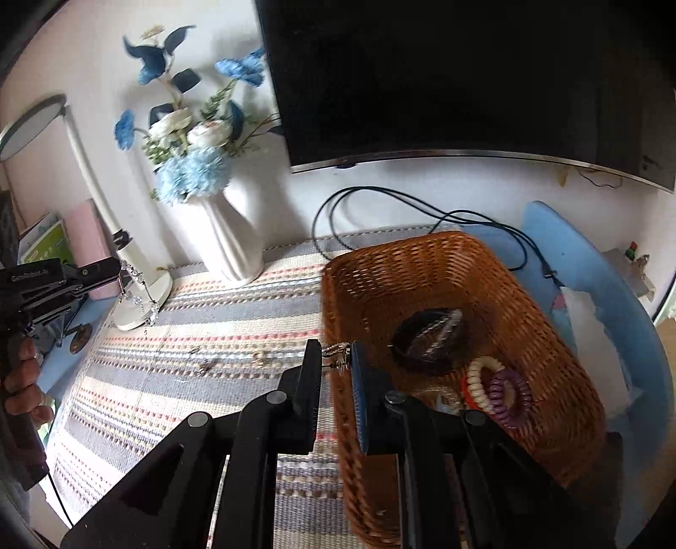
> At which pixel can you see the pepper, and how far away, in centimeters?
Pepper not found
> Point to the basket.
(464, 270)
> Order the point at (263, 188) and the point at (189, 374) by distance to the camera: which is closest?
point at (189, 374)
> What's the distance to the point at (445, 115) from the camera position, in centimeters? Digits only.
22.7
